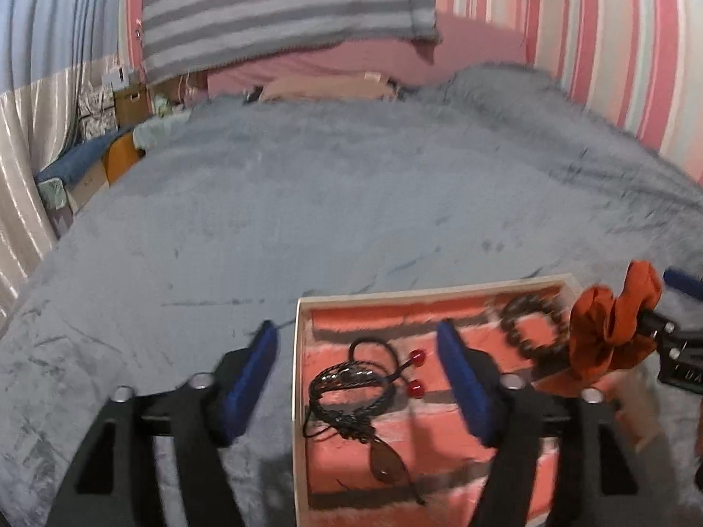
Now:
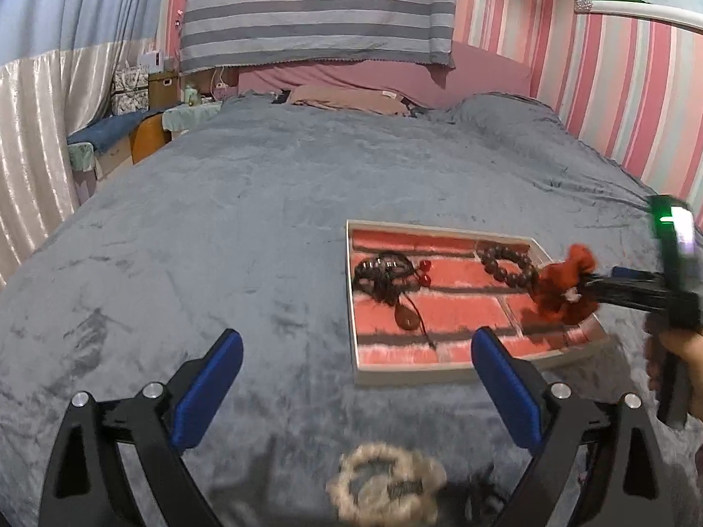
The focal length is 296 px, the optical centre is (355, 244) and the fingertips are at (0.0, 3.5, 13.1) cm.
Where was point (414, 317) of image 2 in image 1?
[396, 463]
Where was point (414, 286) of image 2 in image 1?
[400, 398]
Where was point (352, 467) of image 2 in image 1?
out of view
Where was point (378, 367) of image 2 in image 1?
out of view
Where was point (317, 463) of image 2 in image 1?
out of view
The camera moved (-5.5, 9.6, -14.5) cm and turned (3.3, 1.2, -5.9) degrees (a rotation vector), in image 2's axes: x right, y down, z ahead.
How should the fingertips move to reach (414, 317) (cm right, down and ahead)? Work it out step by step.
Match in image 1: (396, 463)
Lens distortion: too large to triangulate
Estimated depth ≈ 30.6 cm
Right of the camera ≈ 6.3 cm
Down from the camera ≈ 7.8 cm
Offset = (right, down, depth) − fingertips = (6.3, 7.8, 30.6) − (0.0, 3.5, 13.1) = (6.3, 4.3, 17.5) cm
Would closing now pinch that exact spot? no
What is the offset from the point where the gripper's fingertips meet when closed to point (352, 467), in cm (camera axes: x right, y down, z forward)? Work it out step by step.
Match in image 1: out of view, so can't triangulate
Estimated depth ≈ 16.2 cm
Right of the camera ≈ -0.2 cm
Down from the camera ≈ 15.5 cm
Offset = (right, down, depth) − fingertips = (-0.2, 15.5, 16.2) − (0.0, 3.5, 13.1) = (-0.2, 12.0, 3.1) cm
Would closing now pinch that exact spot? no
